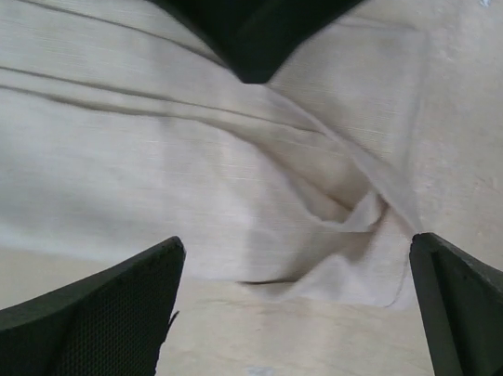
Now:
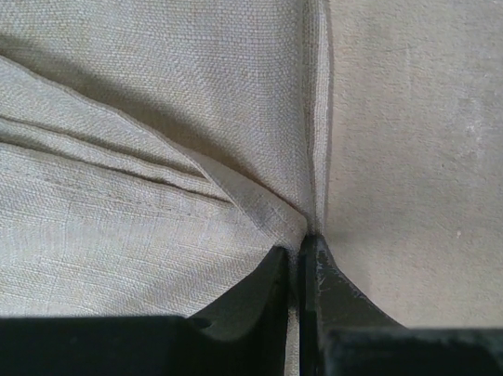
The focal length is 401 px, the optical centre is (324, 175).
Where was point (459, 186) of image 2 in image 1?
[484, 197]
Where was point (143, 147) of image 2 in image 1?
[299, 160]
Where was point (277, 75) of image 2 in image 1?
[392, 122]
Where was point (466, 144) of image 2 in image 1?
[490, 171]
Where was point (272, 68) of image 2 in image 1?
[390, 117]
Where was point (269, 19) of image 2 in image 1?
[394, 91]
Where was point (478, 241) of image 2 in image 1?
[492, 236]
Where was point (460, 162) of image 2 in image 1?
[486, 181]
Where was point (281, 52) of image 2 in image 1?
[397, 109]
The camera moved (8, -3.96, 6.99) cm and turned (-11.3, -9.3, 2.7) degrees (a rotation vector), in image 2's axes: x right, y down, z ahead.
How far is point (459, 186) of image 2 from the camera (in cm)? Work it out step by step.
Same point in image 1: (484, 197)
Lens distortion: small
With the camera's turn undone = (484, 197) rotated by (11.3, 9.3, -2.7) degrees = (567, 106)
Shift in x = 567 − 459 = 108 px
Pixels from centre = 567 − 324 = 243 px
Depth = (focal length × move right − pixels from centre × move ahead) ÷ shift = (401 × 8 − 243 × 6.99) ÷ 108 = (3208 − 1698.57) ÷ 108 = 1509.43 ÷ 108 = 14.0 cm
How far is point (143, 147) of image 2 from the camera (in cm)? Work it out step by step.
Same point in image 1: (299, 160)
Lens distortion: small
With the camera's turn undone = (299, 160) rotated by (11.3, 9.3, -2.7) degrees = (362, 79)
Shift in x = 362 − 143 = 219 px
Pixels from centre = 362 − 324 = 38 px
Depth = (focal length × move right − pixels from centre × move ahead) ÷ shift = (401 × 8 − 38 × 6.99) ÷ 219 = (3208 − 265.62) ÷ 219 = 2942.38 ÷ 219 = 13.4 cm
